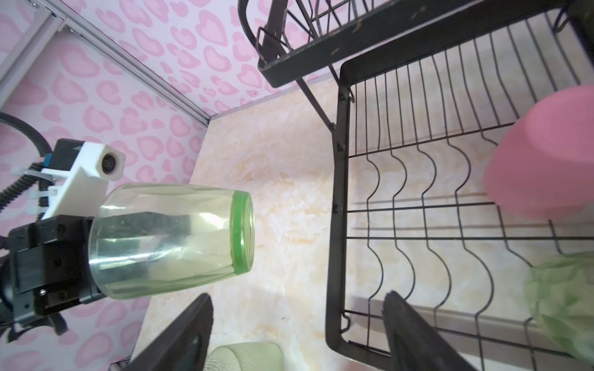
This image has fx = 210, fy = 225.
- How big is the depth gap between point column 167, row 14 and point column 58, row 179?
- about 26.4 cm
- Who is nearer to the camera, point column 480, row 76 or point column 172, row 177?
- point column 480, row 76
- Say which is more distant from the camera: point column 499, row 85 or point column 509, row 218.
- point column 499, row 85
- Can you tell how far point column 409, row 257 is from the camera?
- about 26.9 cm
